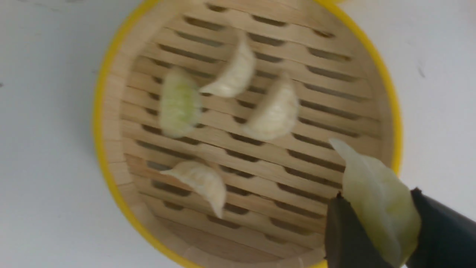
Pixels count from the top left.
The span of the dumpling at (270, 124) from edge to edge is 4.8cm.
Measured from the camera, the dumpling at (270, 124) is 25.6cm away.
